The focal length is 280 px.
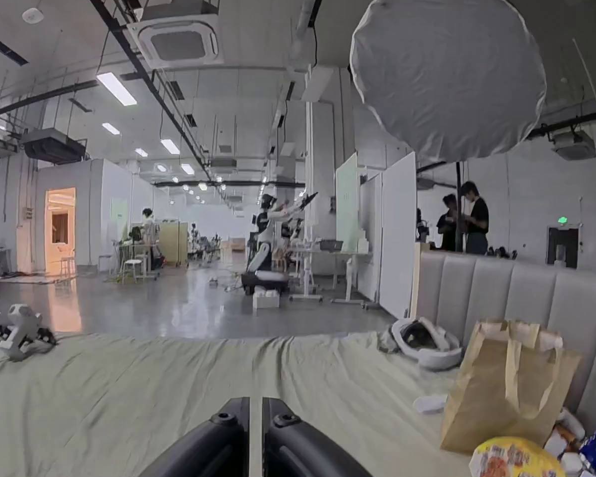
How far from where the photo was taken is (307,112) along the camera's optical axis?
6346mm

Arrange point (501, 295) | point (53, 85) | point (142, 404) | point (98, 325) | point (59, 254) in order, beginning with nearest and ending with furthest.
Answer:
point (142, 404)
point (501, 295)
point (98, 325)
point (53, 85)
point (59, 254)

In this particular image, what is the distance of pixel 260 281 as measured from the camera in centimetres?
413.3

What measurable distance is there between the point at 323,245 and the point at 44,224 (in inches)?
268.26

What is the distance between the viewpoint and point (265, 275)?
419.9cm

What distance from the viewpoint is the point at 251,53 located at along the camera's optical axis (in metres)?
5.146

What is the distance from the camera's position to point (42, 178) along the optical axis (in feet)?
17.626

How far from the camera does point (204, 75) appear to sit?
5.865 meters

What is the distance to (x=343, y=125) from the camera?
6369mm

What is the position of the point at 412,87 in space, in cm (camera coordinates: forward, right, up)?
(106.1, 49.2, 64.0)

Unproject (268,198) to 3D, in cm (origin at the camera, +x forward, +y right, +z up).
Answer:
(448.9, -45.9, 64.2)

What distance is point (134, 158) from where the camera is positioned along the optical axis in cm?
691.4

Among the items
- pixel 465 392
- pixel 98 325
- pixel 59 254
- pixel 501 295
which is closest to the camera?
pixel 465 392

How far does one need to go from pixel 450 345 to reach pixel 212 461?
0.939m

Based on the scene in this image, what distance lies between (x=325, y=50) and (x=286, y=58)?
33.82 inches

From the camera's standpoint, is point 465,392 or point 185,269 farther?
point 185,269

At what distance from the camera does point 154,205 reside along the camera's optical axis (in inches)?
271.23

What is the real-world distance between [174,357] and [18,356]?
0.558 m

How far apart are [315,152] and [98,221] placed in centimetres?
537.8

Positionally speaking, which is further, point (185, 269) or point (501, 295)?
point (185, 269)

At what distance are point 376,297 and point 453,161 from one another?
9.197 feet

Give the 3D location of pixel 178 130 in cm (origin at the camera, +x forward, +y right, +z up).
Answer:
(628.7, -279.8, 273.8)
